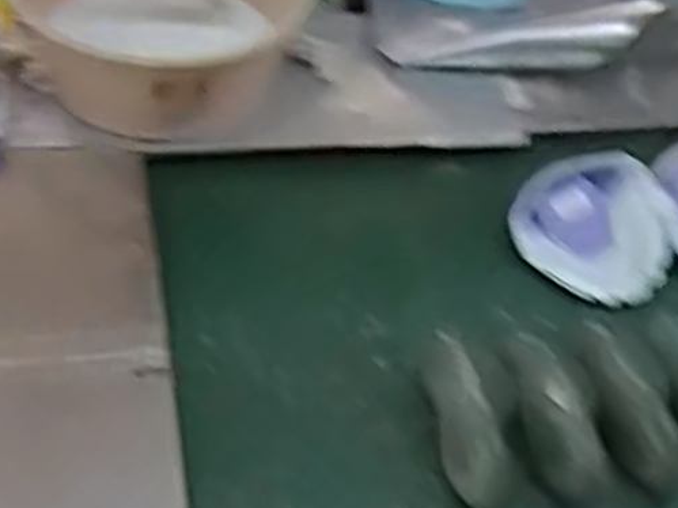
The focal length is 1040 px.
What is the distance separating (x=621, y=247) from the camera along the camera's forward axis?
105.8 centimetres

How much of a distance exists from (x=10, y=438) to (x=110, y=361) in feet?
0.375

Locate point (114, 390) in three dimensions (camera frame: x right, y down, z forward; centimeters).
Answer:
(-18.3, 11.1, 84.3)

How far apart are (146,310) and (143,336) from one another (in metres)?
0.033

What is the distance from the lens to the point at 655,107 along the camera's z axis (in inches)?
51.46

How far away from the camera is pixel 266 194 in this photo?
1.109m

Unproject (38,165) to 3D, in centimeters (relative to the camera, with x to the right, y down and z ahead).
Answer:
(-30.7, -9.1, 105.0)

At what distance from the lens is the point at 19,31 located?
1.147 meters

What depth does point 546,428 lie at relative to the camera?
2.796 ft

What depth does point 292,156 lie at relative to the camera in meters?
1.162

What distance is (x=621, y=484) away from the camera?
847mm

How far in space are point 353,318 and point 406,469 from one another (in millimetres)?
176

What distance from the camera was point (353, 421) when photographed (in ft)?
2.976

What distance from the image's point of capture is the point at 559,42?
49.51 inches

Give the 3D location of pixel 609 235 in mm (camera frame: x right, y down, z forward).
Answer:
(276, -19, 1067)
